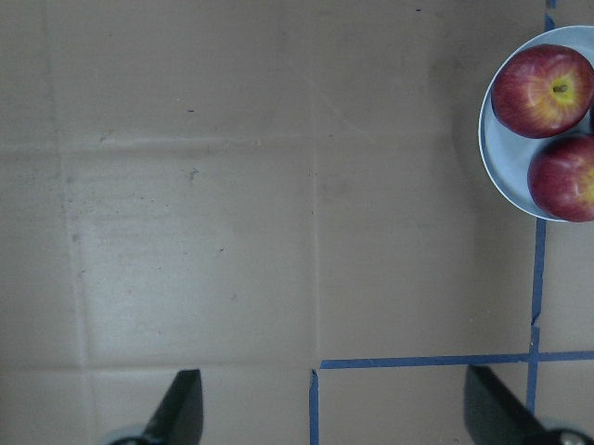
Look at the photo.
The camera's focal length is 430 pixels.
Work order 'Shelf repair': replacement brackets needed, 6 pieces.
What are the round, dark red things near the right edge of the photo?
They look like apples.

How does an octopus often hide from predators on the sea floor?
It changes its skin colour and texture to blend in with its surroundings.

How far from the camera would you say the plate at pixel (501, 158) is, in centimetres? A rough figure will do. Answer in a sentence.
Its depth is about 42 cm.

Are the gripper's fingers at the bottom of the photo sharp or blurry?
Blurry

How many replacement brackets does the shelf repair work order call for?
6 pieces

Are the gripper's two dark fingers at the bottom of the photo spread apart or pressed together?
Spread apart

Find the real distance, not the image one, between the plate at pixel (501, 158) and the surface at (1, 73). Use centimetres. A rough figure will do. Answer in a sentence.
The distance is about 49 cm.

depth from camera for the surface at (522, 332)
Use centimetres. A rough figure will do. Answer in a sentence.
That's 45 cm.

